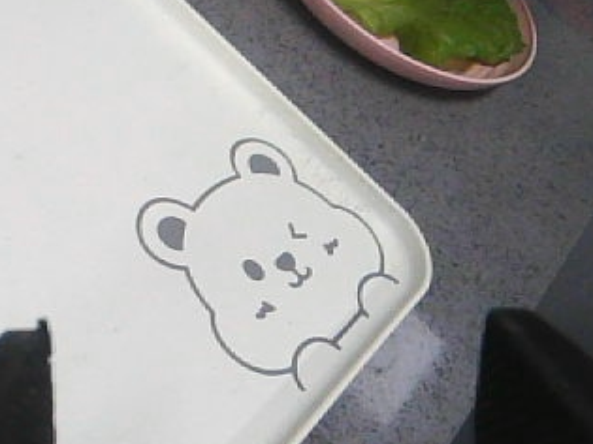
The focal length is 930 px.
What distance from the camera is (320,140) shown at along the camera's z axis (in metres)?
0.457

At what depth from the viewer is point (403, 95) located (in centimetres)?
54.1

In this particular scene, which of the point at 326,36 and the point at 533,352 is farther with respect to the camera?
the point at 326,36

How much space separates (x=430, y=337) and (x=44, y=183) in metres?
0.186

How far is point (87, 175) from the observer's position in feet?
1.270

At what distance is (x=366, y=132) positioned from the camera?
19.78 inches

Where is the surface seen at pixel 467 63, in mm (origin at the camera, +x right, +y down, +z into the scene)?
(106, -98, 574)

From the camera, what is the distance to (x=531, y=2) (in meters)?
0.696

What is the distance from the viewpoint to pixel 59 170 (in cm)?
38.2

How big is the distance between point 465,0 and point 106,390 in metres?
0.375

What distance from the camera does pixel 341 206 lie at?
17.78 inches

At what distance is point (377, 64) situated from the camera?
21.54 inches

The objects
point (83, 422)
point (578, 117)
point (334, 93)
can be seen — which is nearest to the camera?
point (83, 422)

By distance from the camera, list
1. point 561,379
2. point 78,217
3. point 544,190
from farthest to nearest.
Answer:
point 544,190
point 78,217
point 561,379

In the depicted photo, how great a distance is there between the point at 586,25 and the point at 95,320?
50.6cm

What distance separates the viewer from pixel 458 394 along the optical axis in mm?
422

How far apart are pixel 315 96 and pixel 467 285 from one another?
127 mm

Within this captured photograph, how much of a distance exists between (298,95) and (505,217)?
0.132 metres

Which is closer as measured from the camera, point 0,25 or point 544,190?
point 0,25

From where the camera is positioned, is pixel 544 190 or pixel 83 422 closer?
pixel 83 422

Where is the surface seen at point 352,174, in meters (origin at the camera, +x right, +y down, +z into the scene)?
(0.027, -0.023, 0.456)

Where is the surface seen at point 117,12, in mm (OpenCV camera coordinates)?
(-90, -105, 457)

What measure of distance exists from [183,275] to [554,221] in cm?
24.8
